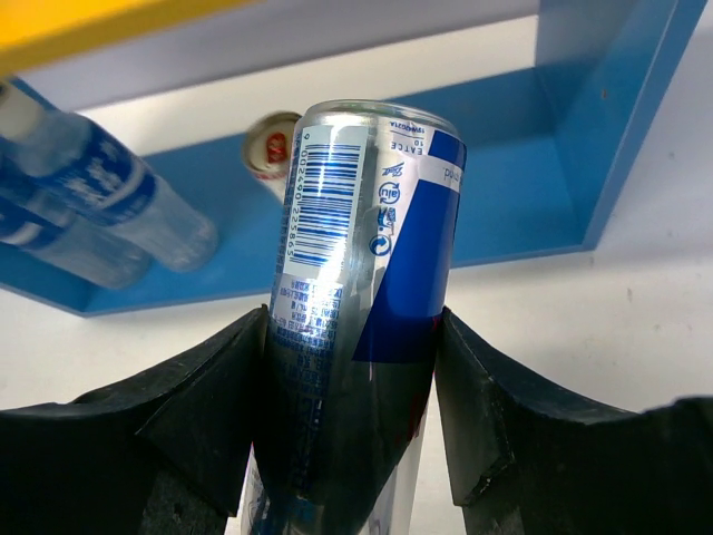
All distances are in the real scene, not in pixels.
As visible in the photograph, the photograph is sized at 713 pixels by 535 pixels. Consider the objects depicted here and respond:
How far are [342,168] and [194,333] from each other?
36.0 cm

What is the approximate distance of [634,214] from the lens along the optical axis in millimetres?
355

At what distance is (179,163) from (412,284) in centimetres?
47.3

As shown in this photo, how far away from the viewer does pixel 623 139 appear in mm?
233

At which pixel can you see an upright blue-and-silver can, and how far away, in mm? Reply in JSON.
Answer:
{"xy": [368, 279], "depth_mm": 112}

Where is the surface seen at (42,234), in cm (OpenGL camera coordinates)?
(-26.7, 2.5, -35.8)

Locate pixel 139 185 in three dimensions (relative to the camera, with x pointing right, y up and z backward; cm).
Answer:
(-17.8, 6.3, -34.4)

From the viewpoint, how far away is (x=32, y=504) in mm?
49

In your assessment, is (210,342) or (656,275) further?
(656,275)

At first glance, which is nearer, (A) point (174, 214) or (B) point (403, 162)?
(B) point (403, 162)

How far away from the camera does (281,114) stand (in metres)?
0.301

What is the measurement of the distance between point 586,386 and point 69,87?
2.316ft

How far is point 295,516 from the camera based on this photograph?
4.45 inches

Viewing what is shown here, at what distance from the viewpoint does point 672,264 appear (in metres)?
0.332

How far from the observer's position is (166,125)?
0.552m

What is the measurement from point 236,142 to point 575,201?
36.0 cm

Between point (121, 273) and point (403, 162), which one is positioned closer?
point (403, 162)

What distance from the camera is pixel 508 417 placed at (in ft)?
0.223
